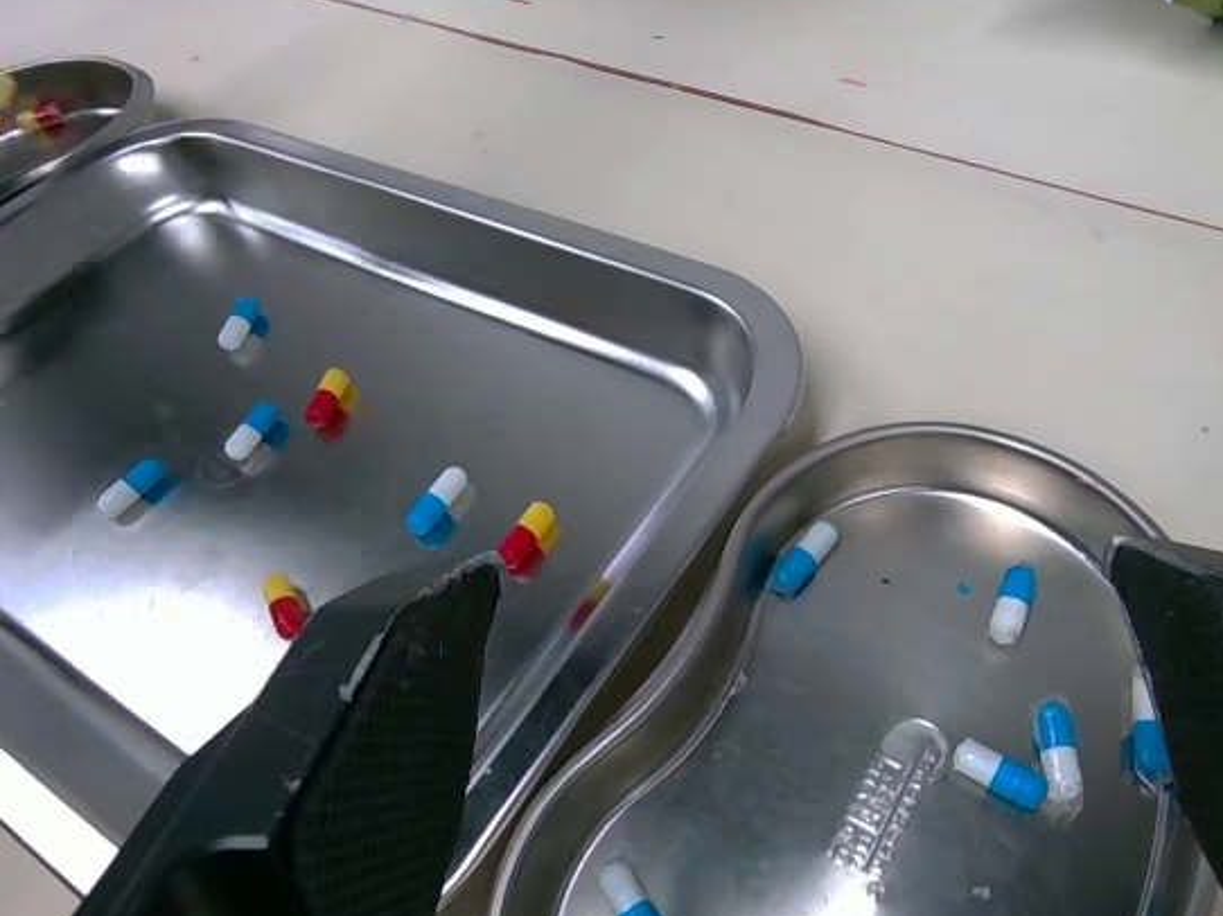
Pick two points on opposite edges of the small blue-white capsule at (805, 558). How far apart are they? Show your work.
True span ≈ 2.1 cm
Opposite edges: (775, 592), (834, 527)
Apparent span = √((834 - 775)² + (592 - 527)²) = 88 px
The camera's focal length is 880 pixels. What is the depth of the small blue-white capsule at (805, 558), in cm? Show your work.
Depth = focal length × true span / apparent span = 880 × 2.1 / 88 = 21.0 cm
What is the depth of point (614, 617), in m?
0.192
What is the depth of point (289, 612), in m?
0.226
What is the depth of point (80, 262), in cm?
32.9
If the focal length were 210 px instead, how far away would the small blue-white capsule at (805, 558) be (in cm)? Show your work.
Depth = focal length × true span / apparent span = 210 × 2.1 / 88 = 5.0 cm
